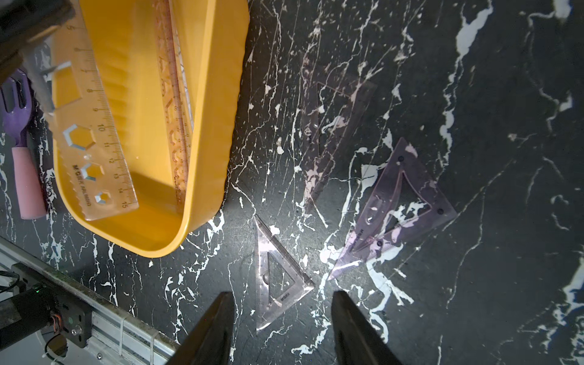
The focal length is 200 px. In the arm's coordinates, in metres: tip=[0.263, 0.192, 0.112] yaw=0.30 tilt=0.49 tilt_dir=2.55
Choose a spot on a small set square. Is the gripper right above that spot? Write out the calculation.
Small set square: at (278, 278)
Spot straight below the gripper: (319, 233)
Error right in the picture ≈ -0.040 m
Error up in the picture ≈ -0.048 m
Picture right, in the arm's axes = (cos(yaw), sin(yaw)) = (cos(0.30), sin(0.30)) = (0.955, 0.296)
Picture up, in the arm's axes = (-sin(yaw), cos(yaw)) = (-0.296, 0.955)
Move = error right × picture right + error up × picture up = -0.040 × (0.955, 0.296) + (-0.048) × (-0.296, 0.955) = (-0.024, -0.058) m
New position = tip + move = (0.263, 0.192) + (-0.024, -0.058) = (0.239, 0.134) m
Length of the move = √((-0.024)² + (-0.058)²) = 0.063 m
Lined up (within 0.02 m)? 0.063 ≥ 0.02, so no
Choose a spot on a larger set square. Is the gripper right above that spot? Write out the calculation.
Larger set square: at (398, 209)
Spot straight below the gripper: (319, 233)
Error right in the picture ≈ 0.064 m
Error up in the picture ≈ 0.027 m
Picture right, in the arm's axes = (cos(yaw), sin(yaw)) = (cos(0.30), sin(0.30)) = (0.955, 0.296)
Picture up, in the arm's axes = (-sin(yaw), cos(yaw)) = (-0.296, 0.955)
Move = error right × picture right + error up × picture up = 0.064 × (0.955, 0.296) + 0.027 × (-0.296, 0.955) = (0.053, 0.045) m
New position = tip + move = (0.263, 0.192) + (0.053, 0.045) = (0.316, 0.237) m
Length of the move = √(0.053² + 0.045²) = 0.070 m
Lined up (within 0.02 m)? 0.070 ≥ 0.02, so no
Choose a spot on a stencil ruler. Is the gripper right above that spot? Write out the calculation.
Stencil ruler: at (95, 126)
Spot straight below the gripper: (319, 233)
Error right in the picture ≈ -0.182 m
Error up in the picture ≈ 0.088 m
Picture right, in the arm's axes = (cos(yaw), sin(yaw)) = (cos(0.30), sin(0.30)) = (0.955, 0.296)
Picture up, in the arm's axes = (-sin(yaw), cos(yaw)) = (-0.296, 0.955)
Move = error right × picture right + error up × picture up = -0.182 × (0.955, 0.296) + 0.088 × (-0.296, 0.955) = (-0.200, 0.030) m
New position = tip + move = (0.263, 0.192) + (-0.200, 0.030) = (0.063, 0.222) m
Length of the move = √((-0.200)² + 0.030²) = 0.202 m
Lined up (within 0.02 m)? 0.202 ≥ 0.02, so no
